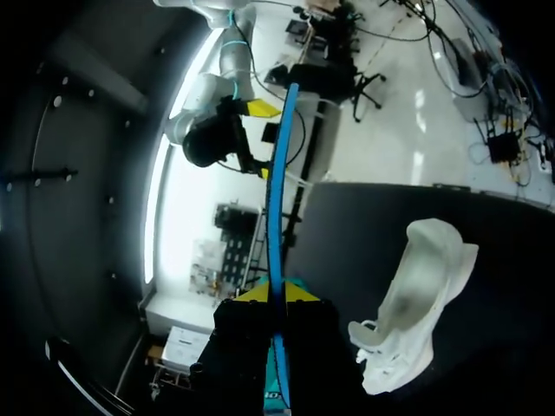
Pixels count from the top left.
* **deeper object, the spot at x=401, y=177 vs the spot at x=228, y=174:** spot at x=228, y=174
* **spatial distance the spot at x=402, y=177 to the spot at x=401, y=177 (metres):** 0.01
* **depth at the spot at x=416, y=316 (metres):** 0.13
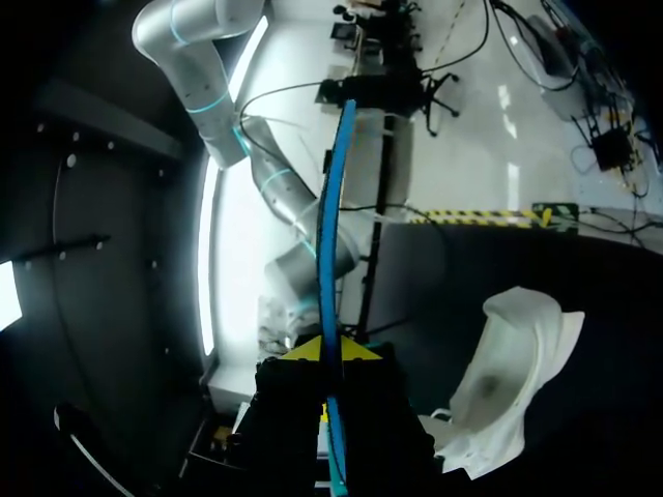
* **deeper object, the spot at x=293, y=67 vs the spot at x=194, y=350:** spot at x=194, y=350
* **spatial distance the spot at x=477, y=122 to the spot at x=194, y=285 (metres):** 3.48
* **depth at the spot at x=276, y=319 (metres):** 2.96
